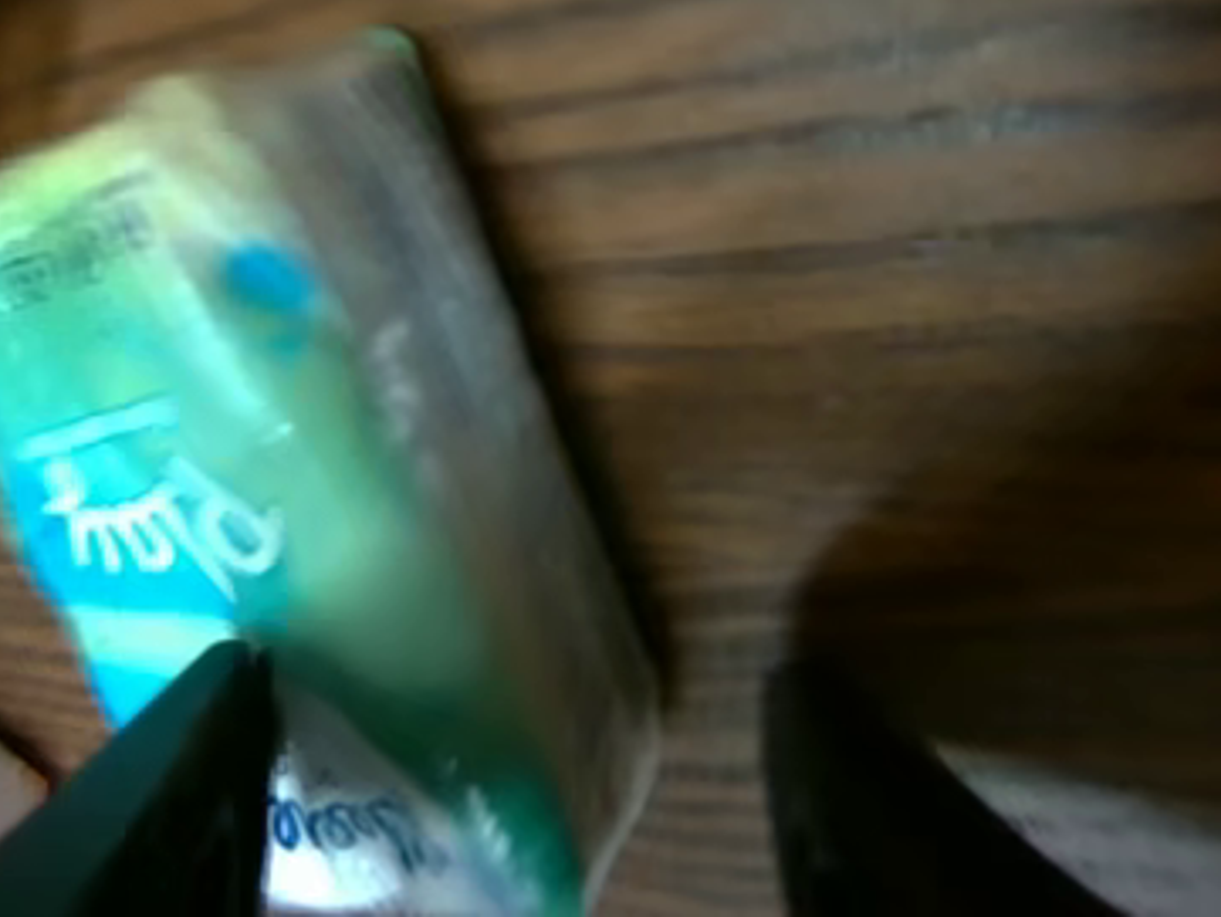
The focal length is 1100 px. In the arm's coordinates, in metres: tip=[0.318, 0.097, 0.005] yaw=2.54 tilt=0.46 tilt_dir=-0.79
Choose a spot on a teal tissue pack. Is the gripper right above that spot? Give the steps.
Teal tissue pack: at (201, 312)
Going straight down, the gripper lands at: (546, 706)
Offset right in the image ~ -0.022 m
Offset up in the image ~ 0.037 m
Image right, in the arm's axes = (cos(yaw), sin(yaw)) = (cos(2.54), sin(2.54)) = (-0.824, 0.566)
Image up, in the arm's axes = (-sin(yaw), cos(yaw)) = (-0.566, -0.824)
Move = offset right * image right + offset up * image up = -0.022 * (-0.824, 0.566) + 0.037 * (-0.566, -0.824) = (-0.003, -0.043) m
Goal = tip + move = (0.318, 0.097) + (-0.003, -0.043) = (0.315, 0.054) m
Length of the move = sqrt((-0.003)**2 + (-0.043)**2) = 0.043 m
Lined up (within 0.02 m)? 0.043 >= 0.02, so no
